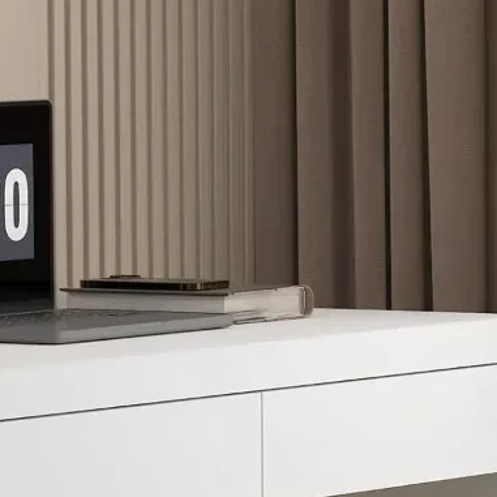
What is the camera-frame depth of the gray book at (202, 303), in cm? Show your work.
Edge pixels: (61, 306), (314, 303)
Actual span parallel to the image plane ≈ 29.0 cm
Apparent span = √((314 − 61)² + (306 − 303)²) = 253 px
Focal length ≈ 4300 px
Depth = focal length × actual span ÷ apparent span = 4300 × 29.0 ÷ 253 = 492.9 cm
